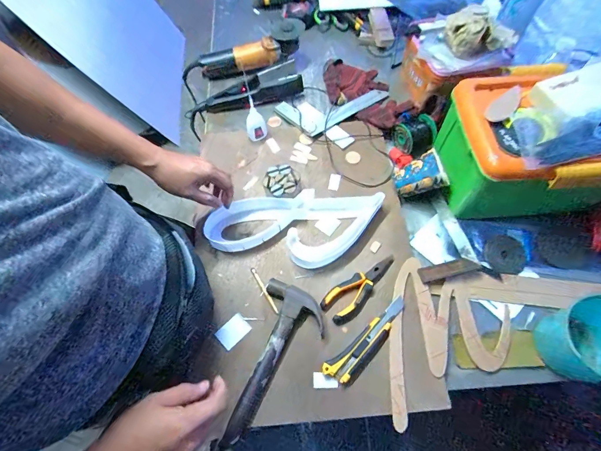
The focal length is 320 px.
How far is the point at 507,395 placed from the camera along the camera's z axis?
1.991 ft

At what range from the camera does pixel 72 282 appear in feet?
0.860

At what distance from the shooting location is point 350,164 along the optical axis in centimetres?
70.8

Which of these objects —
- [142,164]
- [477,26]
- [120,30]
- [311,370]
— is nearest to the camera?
[142,164]

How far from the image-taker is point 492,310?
579 millimetres

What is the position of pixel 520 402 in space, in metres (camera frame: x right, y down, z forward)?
(0.410, 0.330, 0.597)

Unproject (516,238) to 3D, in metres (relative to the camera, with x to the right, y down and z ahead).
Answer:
(0.423, 0.026, 0.628)

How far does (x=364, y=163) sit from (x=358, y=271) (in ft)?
0.827

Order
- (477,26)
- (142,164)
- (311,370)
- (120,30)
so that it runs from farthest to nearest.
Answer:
(120,30) > (477,26) > (311,370) > (142,164)

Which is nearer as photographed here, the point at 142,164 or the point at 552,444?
the point at 142,164

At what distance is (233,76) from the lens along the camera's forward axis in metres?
0.820

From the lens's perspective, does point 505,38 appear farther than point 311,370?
Yes

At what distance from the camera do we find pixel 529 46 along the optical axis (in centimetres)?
86.4

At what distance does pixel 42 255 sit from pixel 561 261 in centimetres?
78.2

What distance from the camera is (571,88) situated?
0.520 m

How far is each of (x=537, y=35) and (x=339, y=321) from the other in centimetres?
92.5

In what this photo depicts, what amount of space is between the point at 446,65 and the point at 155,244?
0.691m

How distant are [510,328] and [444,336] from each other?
0.125 meters

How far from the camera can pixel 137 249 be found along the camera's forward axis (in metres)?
0.365

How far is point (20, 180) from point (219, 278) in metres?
0.378

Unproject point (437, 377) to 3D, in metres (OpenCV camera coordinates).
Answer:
(0.221, 0.245, 0.518)

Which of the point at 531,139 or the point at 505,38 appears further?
the point at 505,38

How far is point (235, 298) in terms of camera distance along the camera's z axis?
58.3 centimetres
